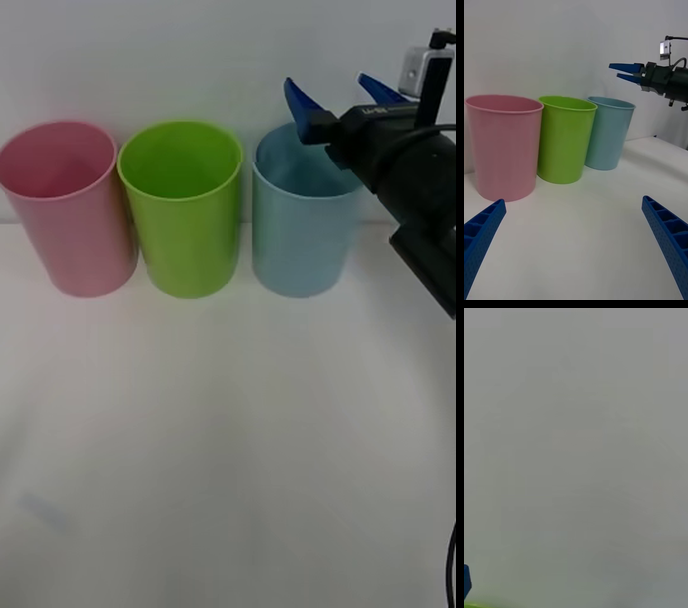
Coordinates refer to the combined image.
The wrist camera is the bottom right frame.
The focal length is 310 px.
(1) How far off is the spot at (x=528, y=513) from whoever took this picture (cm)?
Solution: around 25.0 cm
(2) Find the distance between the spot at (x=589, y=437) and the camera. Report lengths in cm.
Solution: around 20.9 cm
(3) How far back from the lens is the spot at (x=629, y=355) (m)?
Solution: around 0.188 m
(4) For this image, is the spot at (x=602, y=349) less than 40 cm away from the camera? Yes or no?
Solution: yes
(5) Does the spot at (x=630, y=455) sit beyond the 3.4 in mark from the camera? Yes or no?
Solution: yes
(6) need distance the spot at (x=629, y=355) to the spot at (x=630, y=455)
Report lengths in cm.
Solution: around 6.0 cm
